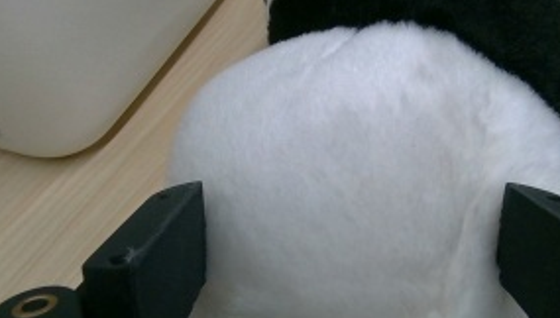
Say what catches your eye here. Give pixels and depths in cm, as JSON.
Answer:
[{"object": "plush", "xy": [360, 142], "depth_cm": 9.1}]

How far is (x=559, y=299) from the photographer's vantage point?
0.230ft

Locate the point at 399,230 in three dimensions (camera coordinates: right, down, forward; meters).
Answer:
(0.025, 0.015, 0.088)

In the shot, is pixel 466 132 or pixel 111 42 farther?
pixel 111 42

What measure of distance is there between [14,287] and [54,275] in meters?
0.017

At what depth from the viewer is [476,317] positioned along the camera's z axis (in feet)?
0.290

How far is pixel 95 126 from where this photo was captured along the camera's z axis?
237 mm

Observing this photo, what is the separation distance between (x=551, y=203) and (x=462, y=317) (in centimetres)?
3.1

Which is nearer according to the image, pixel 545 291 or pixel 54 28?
pixel 545 291

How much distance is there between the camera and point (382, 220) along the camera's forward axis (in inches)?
3.47

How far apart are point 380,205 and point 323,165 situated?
1.5 cm

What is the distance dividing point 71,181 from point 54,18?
86 mm

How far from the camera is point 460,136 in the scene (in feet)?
0.302

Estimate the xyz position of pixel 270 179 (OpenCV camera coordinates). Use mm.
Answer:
(-2, 5, 94)

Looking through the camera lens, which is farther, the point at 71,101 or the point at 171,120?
the point at 171,120

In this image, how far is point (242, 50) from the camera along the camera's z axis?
0.966 feet

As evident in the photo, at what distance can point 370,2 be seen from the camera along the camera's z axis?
0.127m

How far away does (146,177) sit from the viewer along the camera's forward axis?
23.4 cm
